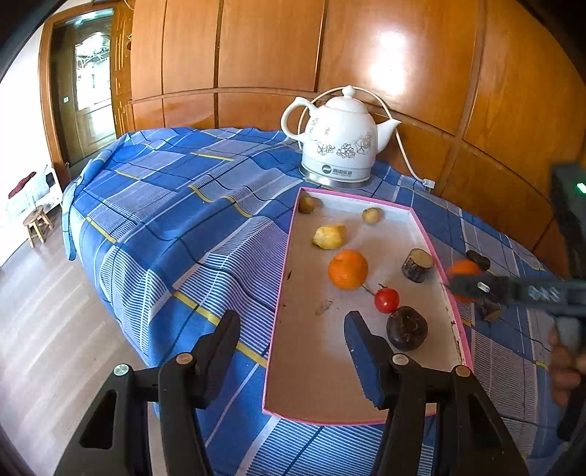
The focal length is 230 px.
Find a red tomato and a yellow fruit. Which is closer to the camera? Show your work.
Red tomato: pixel (385, 298), depth ≈ 20.7 cm
Yellow fruit: pixel (328, 237), depth ≈ 26.7 cm
Compare the depths: 20.7 < 26.7
Answer: red tomato
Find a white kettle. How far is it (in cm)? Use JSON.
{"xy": [342, 139], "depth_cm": 35.6}
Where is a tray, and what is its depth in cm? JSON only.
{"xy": [312, 384], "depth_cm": 16.3}
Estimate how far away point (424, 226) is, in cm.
35.3
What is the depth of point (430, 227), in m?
0.355
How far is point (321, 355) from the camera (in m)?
0.183
